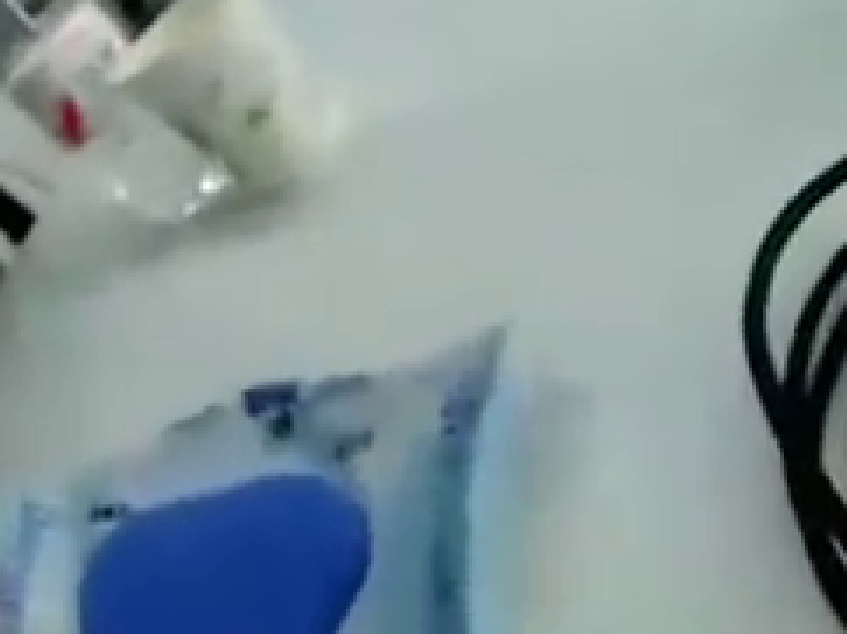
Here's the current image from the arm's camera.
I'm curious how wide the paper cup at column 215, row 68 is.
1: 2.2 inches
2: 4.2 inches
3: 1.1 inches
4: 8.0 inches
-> 1: 2.2 inches
